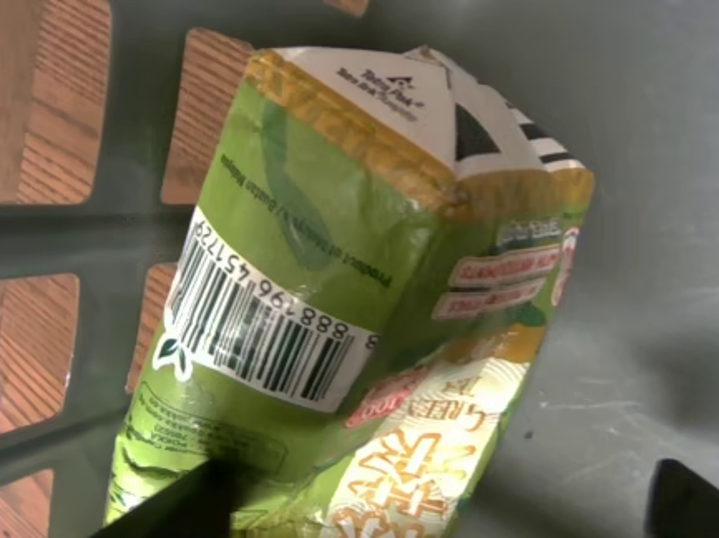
Say whether the green packet seen at [374, 266] is less than 1.2 in from the pincer tips.

no

